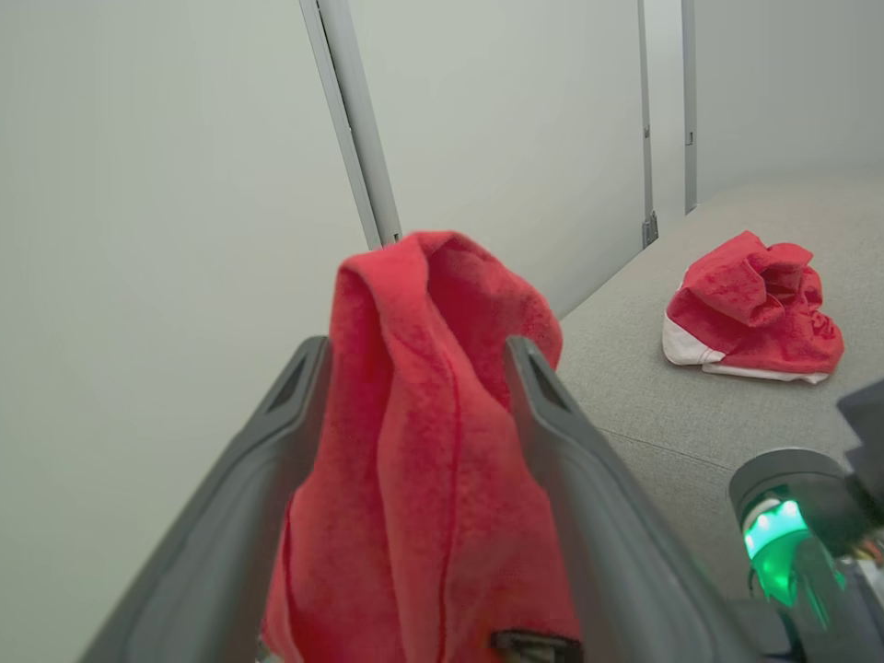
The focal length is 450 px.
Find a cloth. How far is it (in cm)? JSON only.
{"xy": [749, 328], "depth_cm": 43.0}
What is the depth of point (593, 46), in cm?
110.6
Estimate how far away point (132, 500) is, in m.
0.493
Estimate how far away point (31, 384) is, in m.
0.419
